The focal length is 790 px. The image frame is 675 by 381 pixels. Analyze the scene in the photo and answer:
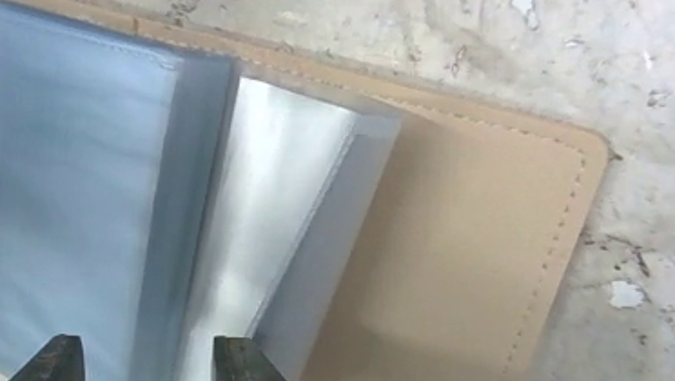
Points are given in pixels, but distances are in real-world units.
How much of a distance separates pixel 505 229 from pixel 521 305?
16 millimetres

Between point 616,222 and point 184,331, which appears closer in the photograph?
point 616,222

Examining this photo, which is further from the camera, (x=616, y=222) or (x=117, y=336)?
(x=117, y=336)

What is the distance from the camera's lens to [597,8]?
0.152 meters

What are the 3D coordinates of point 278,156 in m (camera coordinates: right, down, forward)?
(-0.013, -0.007, 0.168)

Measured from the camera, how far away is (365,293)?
0.177 metres

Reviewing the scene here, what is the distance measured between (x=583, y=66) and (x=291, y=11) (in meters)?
0.057

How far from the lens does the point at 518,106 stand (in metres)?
0.160

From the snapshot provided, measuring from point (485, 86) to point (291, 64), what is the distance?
0.040 m

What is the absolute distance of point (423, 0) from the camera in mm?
161

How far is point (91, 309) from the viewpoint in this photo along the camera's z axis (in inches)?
7.10

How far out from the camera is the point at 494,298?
16.9 cm

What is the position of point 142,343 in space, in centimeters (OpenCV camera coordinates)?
(-4.6, 3.6, 17.9)

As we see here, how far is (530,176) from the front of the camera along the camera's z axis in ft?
0.530

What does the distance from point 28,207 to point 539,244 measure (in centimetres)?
11.5

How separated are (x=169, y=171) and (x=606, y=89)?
3.37 inches

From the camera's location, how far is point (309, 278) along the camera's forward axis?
174mm

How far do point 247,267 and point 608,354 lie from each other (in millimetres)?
75

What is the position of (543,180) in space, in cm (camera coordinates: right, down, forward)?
(3.8, -0.1, 16.1)

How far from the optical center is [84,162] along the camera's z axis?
0.566ft
